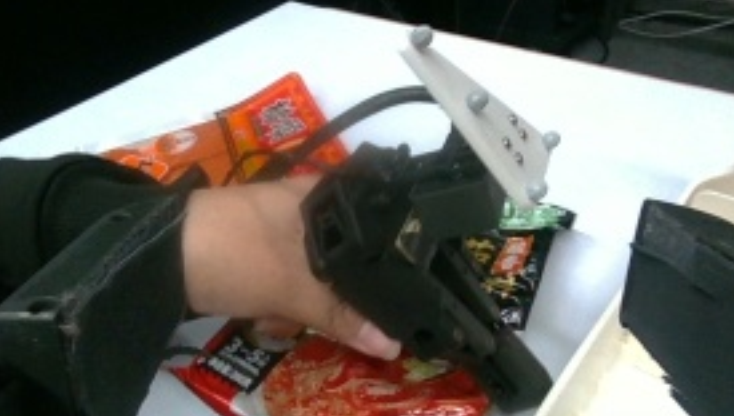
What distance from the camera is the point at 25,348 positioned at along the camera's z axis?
0.198ft

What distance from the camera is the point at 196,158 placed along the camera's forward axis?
46.4 centimetres

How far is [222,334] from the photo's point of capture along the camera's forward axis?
0.976 ft

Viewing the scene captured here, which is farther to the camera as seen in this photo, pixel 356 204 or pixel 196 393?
pixel 196 393

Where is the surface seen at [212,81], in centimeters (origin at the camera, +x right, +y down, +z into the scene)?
(-16.8, -13.7, 62.0)

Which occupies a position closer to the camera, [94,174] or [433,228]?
[433,228]

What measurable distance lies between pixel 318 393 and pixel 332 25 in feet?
1.73

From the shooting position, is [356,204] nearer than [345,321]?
Yes

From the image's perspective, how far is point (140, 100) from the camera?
61.0 centimetres

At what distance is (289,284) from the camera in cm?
23.4

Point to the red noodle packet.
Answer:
[369, 401]

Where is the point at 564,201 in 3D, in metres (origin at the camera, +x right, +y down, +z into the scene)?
(0.133, -0.005, 0.396)

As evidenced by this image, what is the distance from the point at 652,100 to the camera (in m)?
0.48

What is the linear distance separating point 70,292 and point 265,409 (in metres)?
0.22

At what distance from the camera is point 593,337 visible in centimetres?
24.8

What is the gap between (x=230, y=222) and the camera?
23.5 cm

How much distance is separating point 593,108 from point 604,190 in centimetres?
11.0
